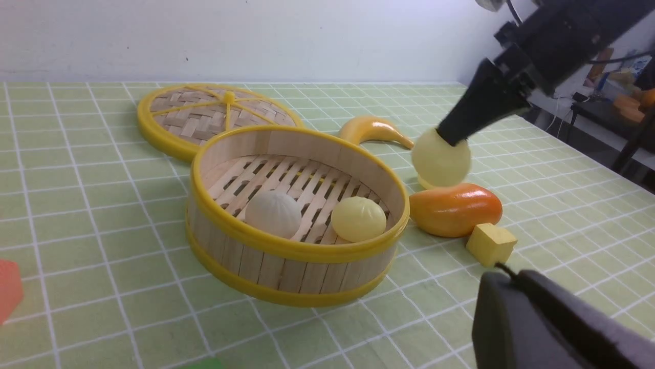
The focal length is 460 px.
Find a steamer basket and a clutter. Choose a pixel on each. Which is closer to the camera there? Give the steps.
Steamer basket: pixel (286, 249), depth ≈ 37.0 cm
Clutter: pixel (621, 97), depth ≈ 128.8 cm
Comparison: 37.0 < 128.8
Closer to the camera: steamer basket
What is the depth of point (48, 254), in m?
0.384
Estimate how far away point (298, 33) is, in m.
0.814
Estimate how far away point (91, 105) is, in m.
0.602
